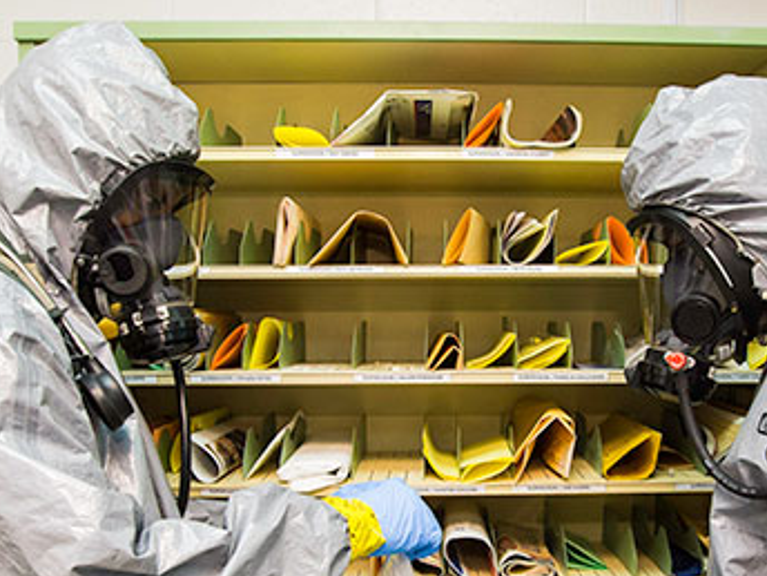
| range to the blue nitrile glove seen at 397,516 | 1.165 metres. |
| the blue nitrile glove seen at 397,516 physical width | 0.094 metres. |
